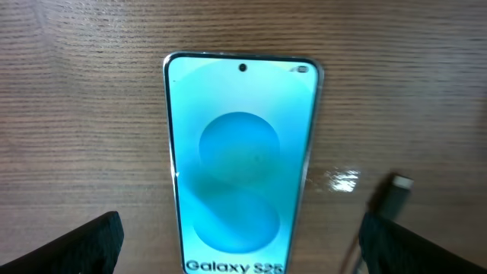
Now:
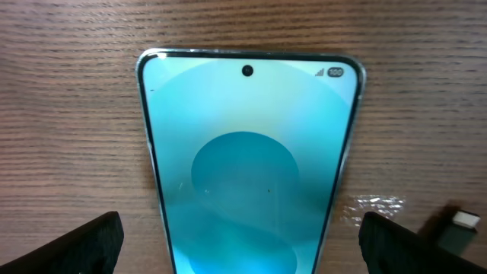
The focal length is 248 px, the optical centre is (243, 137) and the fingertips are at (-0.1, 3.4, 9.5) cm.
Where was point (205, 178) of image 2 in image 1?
[208, 149]
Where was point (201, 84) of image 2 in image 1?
[210, 77]
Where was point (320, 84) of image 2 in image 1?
[292, 78]
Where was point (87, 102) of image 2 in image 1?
[120, 91]
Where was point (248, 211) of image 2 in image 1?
[241, 177]
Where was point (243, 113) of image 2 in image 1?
[239, 98]
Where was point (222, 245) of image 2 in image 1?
[221, 208]
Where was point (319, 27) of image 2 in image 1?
[292, 39]
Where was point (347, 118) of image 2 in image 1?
[311, 102]
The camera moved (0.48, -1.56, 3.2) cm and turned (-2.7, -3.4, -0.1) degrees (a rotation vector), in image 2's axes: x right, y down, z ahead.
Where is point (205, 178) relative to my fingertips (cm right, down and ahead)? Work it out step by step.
Match in image 1: (208, 149)
Lens distortion: small
Corrected for the turn = (208, 149) rotated by (2.7, 3.4, 0.1) degrees = (223, 137)
Disparity in y = 137 - 178 = -41 px
Pixels from centre = 137 - 137 = 0 px
Depth = (focal length * move down - pixels from centre * move ahead) / disparity = (248 * (-1.56) - 0 * 3.2) / (-41) = (-386.88 - 0) / (-41) = -386.88 / (-41) = 9.4 cm
Right of the camera = (x - centre x) * depth / focal length = (205 - 243) * 9.4 / 248 = -1.4 cm
Down from the camera = (y - centre y) * depth / focal length = (178 - 137) * 9.4 / 248 = 1.6 cm
Offset = (right, down, depth) - fingertips = (-1.4, 1.6, 9.4) - (-0.1, 3.4, 9.5) = (-1.3, -1.8, -0.1) cm
Between the fingers? maybe
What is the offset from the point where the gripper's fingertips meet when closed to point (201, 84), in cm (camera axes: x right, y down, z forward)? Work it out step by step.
Match in image 1: (210, 77)
Lens distortion: small
Corrected for the turn = (210, 77) rotated by (2.7, 3.4, 0.1) degrees = (225, 65)
Disparity in x = 225 - 201 = 24 px
Pixels from centre = 225 - 243 = -18 px
Depth = (focal length * move right - pixels from centre * move ahead) / disparity = (248 * 0.48 - (-18) * 3.2) / 24 = (119.04 - (-57.6)) / 24 = 176.64 / 24 = 7.4 cm
Right of the camera = (x - centre x) * depth / focal length = (201 - 243) * 7.4 / 248 = -1.3 cm
Down from the camera = (y - centre y) * depth / focal length = (84 - 137) * 7.4 / 248 = -1.6 cm
Offset = (right, down, depth) - fingertips = (-1.3, -1.6, 7.4) - (-0.1, 3.4, 9.5) = (-1.2, -5.0, -2.1) cm
Between the fingers? no
